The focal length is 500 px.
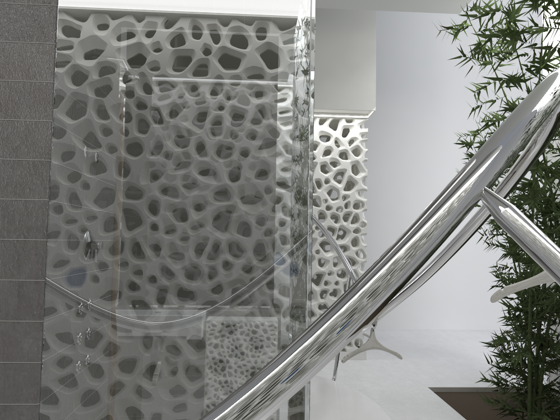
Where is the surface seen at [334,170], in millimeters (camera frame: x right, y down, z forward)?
(713, -516, 6448)

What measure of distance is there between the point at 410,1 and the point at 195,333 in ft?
15.3

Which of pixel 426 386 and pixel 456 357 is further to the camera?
pixel 456 357

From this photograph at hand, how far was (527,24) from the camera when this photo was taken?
9.10 metres

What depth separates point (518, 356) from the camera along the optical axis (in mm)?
3479

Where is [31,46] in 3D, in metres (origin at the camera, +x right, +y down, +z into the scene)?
(-0.84, -0.55, 1.69)

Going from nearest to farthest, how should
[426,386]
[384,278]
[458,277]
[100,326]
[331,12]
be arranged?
[384,278] < [100,326] < [426,386] < [331,12] < [458,277]

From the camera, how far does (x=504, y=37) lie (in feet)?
10.6

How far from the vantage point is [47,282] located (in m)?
1.65

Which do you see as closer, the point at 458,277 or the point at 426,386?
the point at 426,386

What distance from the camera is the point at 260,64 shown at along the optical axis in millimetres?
1729

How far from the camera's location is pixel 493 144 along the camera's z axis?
0.90 m

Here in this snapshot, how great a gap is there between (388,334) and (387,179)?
2.66 metres

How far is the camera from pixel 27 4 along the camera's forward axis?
1696mm

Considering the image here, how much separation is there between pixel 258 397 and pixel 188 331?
1003 mm

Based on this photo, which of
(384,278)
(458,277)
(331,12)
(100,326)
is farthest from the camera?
(458,277)

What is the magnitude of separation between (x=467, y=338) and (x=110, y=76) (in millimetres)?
7513

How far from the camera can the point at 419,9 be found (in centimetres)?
535

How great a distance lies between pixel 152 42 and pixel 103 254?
740 mm

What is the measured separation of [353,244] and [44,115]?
17.8 ft

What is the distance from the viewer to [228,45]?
67.9 inches

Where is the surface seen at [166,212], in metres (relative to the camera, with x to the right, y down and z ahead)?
(-0.38, 0.01, 1.68)

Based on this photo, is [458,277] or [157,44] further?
[458,277]
